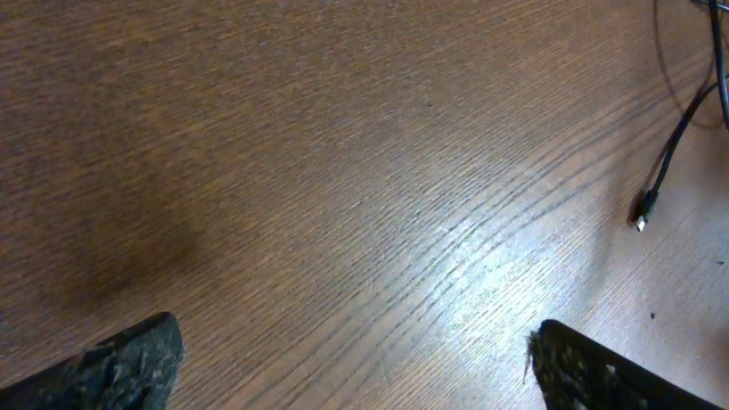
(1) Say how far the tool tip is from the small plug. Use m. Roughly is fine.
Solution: 0.24
